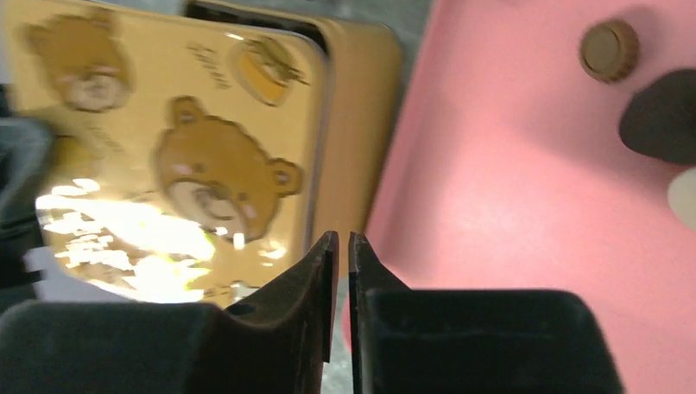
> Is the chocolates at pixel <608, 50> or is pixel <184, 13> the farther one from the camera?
The more distant is pixel <184, 13>.
